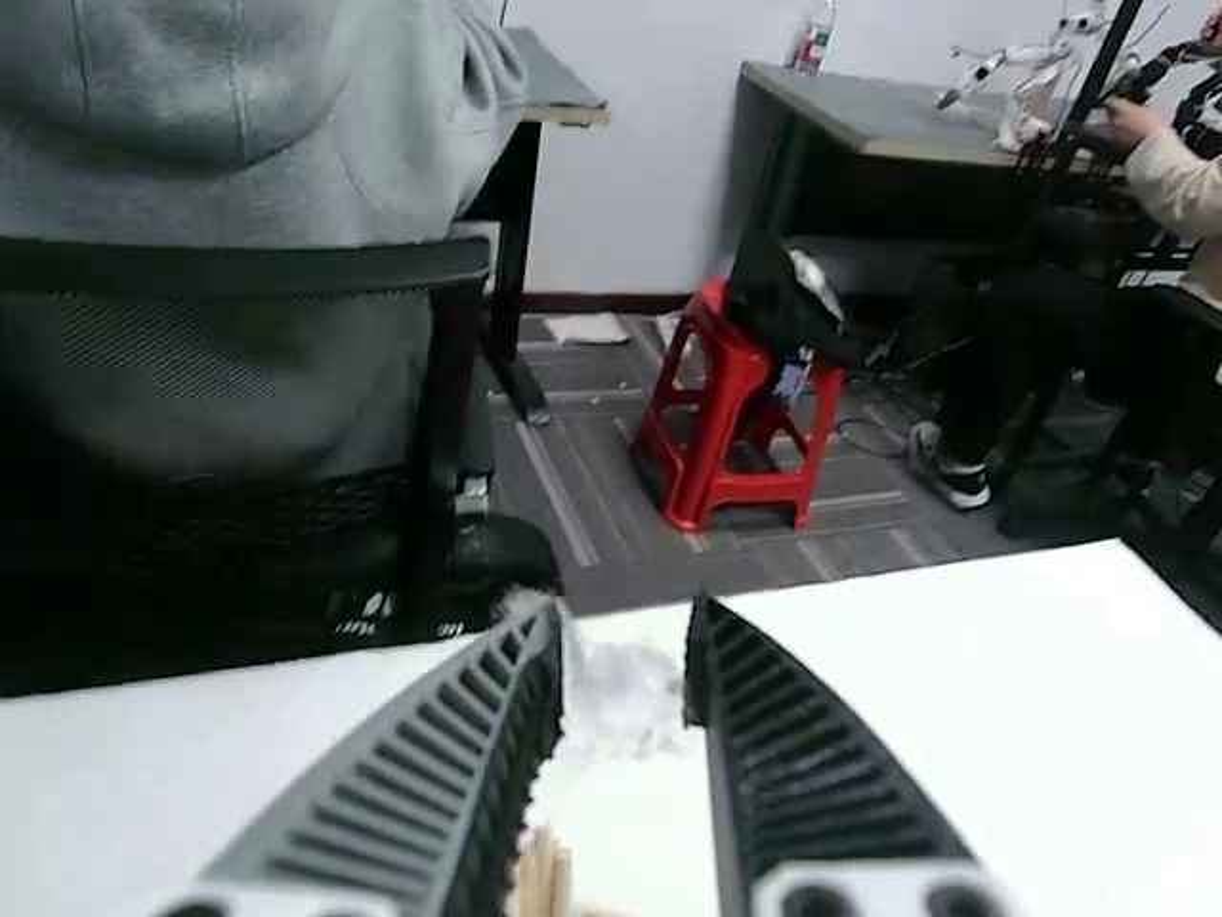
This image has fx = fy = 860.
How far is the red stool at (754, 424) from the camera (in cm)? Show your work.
Physical span ~ 37.2 cm
Edge pixels: (656, 389), (823, 450)
Apparent span = sqrt((823 - 656)**2 + (450 - 389)**2) = 178 px
Distance = focal length * physical span / apparent span = 860 * 37.2 / 178 = 179.7 cm
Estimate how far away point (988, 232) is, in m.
2.474
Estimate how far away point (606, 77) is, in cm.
208.7
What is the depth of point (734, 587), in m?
1.652
